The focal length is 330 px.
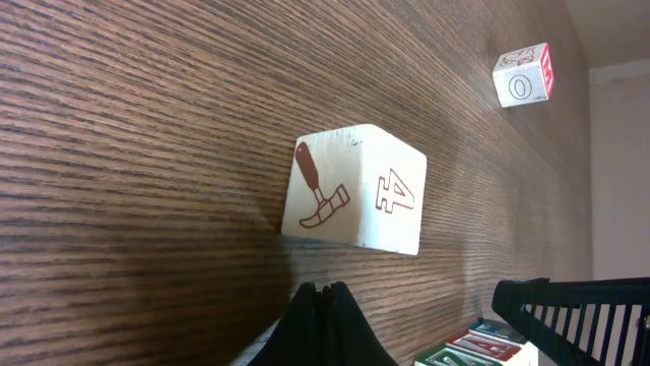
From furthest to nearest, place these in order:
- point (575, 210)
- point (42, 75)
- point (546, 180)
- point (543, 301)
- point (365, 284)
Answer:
point (575, 210)
point (546, 180)
point (543, 301)
point (365, 284)
point (42, 75)

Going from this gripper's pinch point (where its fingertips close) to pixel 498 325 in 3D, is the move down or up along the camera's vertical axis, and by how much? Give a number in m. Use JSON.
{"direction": "down", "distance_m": 0.052}

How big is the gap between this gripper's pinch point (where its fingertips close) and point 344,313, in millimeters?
24

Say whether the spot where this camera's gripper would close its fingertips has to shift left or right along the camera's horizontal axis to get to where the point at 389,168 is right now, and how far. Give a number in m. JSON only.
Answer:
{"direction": "right", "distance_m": 0.017}

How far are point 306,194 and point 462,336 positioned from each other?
144mm

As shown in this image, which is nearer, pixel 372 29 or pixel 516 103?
pixel 372 29

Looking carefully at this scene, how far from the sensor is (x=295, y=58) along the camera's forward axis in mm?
104

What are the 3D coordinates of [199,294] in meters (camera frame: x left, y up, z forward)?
(0.031, -0.027, 0.080)

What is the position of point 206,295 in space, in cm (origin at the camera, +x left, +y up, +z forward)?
(3.0, -2.8, 8.2)

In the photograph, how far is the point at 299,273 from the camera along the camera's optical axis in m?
0.10

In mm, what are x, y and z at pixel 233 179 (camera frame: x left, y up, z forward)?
(25, 1, 88)

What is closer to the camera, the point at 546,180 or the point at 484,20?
the point at 484,20

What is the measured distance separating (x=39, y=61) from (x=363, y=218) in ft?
0.23

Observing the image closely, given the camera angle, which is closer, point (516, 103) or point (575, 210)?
point (516, 103)

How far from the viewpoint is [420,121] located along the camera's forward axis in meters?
0.16

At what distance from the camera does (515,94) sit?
9.19 inches

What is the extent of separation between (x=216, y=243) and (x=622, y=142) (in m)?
0.78

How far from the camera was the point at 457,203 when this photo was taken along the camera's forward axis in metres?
0.19

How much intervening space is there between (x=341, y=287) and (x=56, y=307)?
0.06m

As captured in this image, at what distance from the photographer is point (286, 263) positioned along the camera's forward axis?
10.0 centimetres

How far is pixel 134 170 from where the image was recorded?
0.07 m

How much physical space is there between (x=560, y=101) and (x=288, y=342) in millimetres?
484

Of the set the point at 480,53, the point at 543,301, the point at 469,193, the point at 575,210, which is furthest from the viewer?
the point at 575,210

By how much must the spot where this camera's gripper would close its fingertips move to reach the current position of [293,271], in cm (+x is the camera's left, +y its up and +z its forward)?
(0.9, 0.7, 0.6)

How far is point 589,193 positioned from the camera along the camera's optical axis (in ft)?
1.94

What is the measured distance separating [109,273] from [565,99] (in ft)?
1.79

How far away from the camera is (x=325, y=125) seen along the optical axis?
0.371 feet
